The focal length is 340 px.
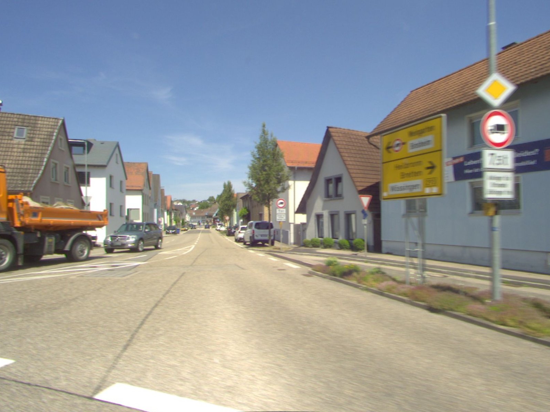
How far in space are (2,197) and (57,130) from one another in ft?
50.7

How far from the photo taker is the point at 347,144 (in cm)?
2195

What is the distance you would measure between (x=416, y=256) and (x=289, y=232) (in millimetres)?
15792

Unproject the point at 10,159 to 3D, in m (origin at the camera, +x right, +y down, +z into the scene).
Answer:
(-15.84, -2.68, 20.42)

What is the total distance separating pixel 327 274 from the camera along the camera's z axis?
9.53 metres

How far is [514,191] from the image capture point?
17.5 feet

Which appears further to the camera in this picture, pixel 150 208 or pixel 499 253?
pixel 150 208

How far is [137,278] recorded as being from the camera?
8629 millimetres

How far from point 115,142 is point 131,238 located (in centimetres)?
2224

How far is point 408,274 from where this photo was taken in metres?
11.4

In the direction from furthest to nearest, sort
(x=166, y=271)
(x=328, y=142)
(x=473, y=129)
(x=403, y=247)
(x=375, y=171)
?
(x=328, y=142) > (x=375, y=171) > (x=403, y=247) > (x=473, y=129) > (x=166, y=271)

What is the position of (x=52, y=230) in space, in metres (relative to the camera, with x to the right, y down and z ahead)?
(-8.15, 0.86, 12.41)

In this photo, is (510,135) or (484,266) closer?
(510,135)

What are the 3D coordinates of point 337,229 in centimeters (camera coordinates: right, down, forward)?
(414, 151, 2246)

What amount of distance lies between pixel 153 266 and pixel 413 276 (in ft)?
28.3

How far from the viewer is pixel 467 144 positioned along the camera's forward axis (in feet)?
45.0

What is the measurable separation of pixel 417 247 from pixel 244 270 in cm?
935

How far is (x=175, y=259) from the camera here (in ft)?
46.0

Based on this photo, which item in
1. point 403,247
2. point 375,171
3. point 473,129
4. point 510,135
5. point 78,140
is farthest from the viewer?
point 78,140

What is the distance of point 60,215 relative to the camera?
11819mm

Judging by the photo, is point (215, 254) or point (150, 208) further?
point (150, 208)

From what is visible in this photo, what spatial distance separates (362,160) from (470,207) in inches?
346

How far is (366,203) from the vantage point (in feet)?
55.0
